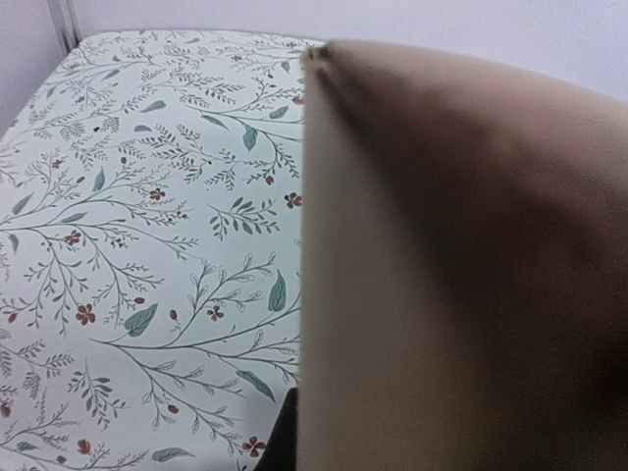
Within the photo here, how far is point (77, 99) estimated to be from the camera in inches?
13.48

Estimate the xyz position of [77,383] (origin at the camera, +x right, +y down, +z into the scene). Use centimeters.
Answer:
(-17.7, 11.5, 19.2)

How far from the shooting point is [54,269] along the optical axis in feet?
0.763

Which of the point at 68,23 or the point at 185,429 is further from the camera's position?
the point at 68,23

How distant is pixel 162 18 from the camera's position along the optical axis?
435 millimetres

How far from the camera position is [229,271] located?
10.31 inches

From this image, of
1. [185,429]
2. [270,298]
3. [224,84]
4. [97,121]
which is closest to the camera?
[185,429]

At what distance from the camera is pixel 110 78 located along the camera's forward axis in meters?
0.369

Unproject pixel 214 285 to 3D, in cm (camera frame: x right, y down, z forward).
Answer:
(-7.6, 4.3, 25.4)

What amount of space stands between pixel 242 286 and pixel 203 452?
0.131m

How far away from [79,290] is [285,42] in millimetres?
436

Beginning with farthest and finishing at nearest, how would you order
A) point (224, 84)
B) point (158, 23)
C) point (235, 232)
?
point (158, 23) > point (224, 84) > point (235, 232)

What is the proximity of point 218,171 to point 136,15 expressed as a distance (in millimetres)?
377

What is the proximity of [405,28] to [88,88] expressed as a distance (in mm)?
476

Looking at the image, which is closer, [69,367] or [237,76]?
[69,367]

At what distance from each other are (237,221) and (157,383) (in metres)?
0.150

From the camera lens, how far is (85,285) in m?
0.233

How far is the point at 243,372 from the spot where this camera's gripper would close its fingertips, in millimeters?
148

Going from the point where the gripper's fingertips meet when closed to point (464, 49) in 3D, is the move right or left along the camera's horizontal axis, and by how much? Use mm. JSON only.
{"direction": "right", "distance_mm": 256}

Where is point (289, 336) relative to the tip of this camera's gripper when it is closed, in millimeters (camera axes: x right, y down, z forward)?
(-16, 27, 151)

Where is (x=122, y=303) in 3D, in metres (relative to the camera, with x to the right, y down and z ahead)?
(-0.149, 0.058, 0.232)

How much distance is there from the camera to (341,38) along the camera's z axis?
0.473 metres

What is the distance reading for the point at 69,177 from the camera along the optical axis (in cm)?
28.2

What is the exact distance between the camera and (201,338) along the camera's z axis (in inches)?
9.10

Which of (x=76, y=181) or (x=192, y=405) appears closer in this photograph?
(x=192, y=405)

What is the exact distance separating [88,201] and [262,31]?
1.234 feet

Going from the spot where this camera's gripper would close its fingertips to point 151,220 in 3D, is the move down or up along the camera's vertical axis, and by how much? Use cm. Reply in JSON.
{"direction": "up", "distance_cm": 6.2}
